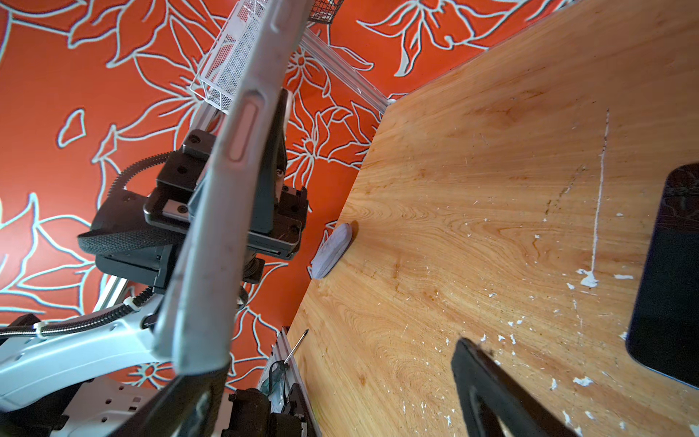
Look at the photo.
TCP centering move for the grey case located at (226, 189)	Left: 2.5 centimetres / up: 6.7 centimetres
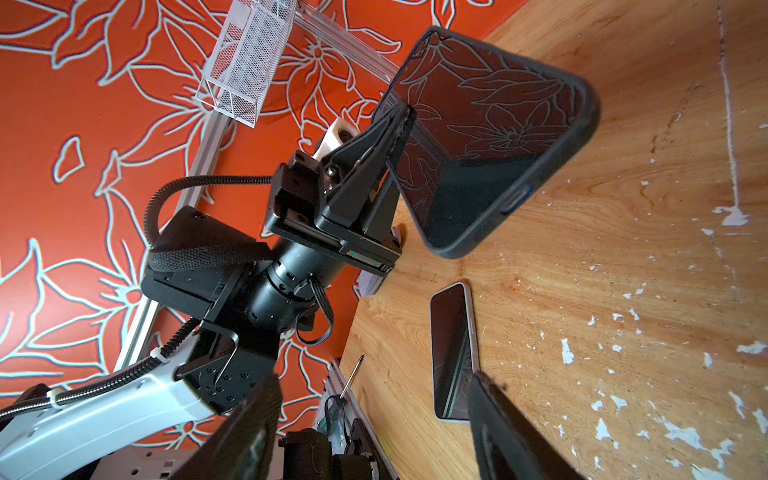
TCP centering move for the black phone case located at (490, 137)	Right: 4.7 centimetres / up: 7.1 centimetres
